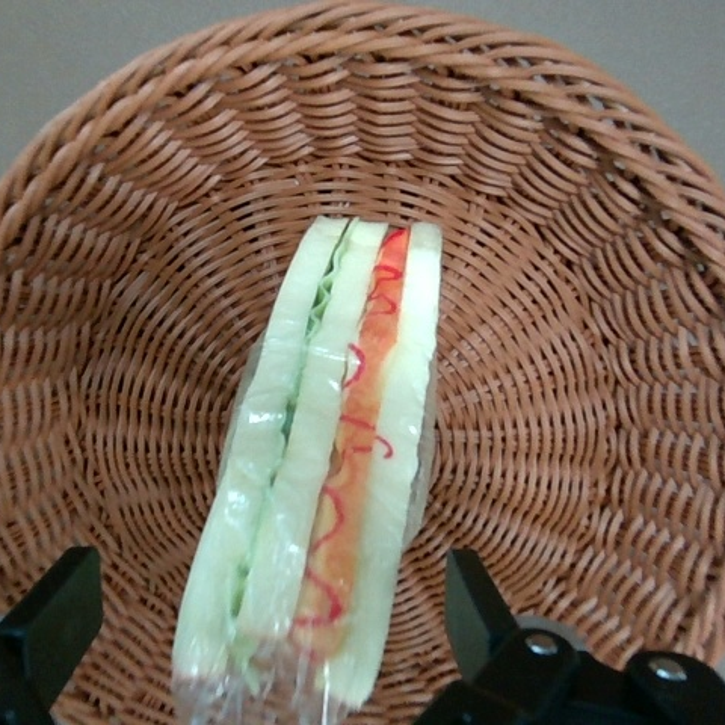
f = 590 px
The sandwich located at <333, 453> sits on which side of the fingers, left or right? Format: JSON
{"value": "right"}
